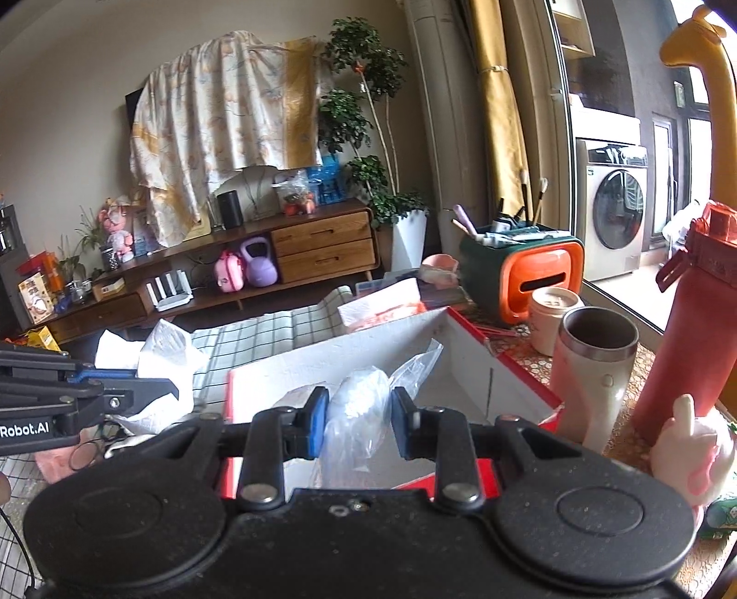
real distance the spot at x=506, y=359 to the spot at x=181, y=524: 0.30 m
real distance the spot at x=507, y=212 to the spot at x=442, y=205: 0.37 m
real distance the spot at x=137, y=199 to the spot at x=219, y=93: 0.75 m
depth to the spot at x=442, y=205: 1.69 m
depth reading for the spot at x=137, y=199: 1.57 m
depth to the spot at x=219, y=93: 1.41 m
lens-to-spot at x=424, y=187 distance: 1.76 m
